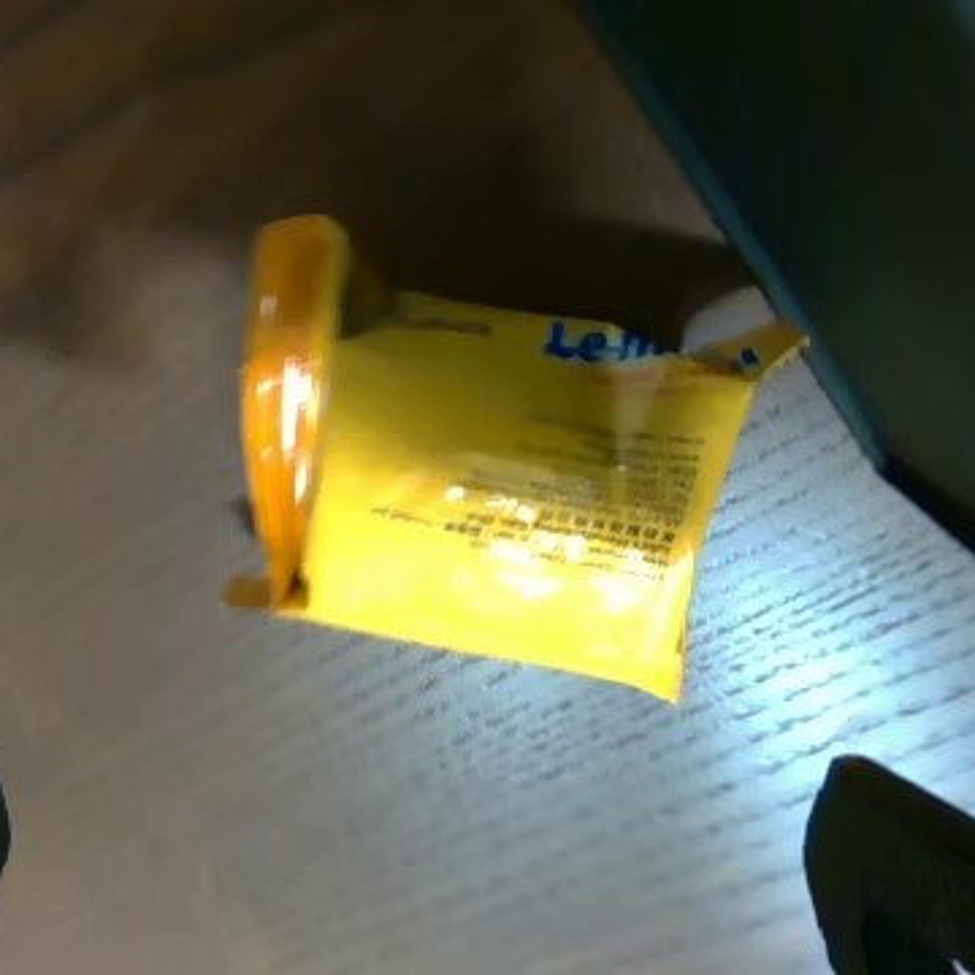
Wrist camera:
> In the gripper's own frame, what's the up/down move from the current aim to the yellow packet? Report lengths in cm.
According to the wrist camera, the yellow packet sits relative to the claw's center line at 2.6cm up.
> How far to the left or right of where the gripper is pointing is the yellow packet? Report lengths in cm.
Measured left/right from the fingertips, the yellow packet sits 1.2cm right.
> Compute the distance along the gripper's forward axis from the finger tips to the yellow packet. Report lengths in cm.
Projected onto the approach axis, the distance from the fingertips to the yellow packet comes to 3.6cm.
